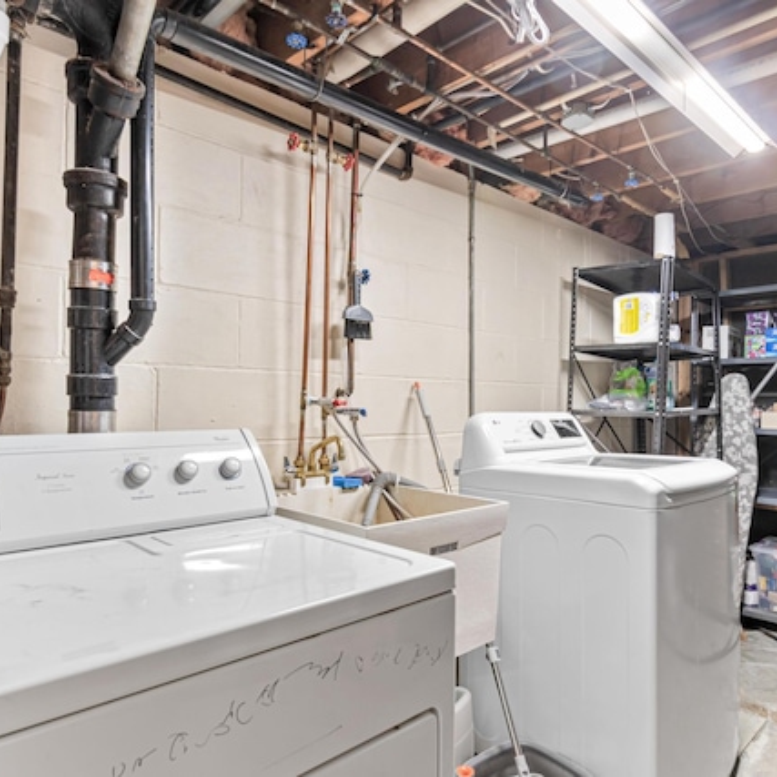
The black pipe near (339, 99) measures 0.06 metres across.
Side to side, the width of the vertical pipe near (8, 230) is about 0.03 metres.
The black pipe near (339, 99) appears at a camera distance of 2.09 metres.
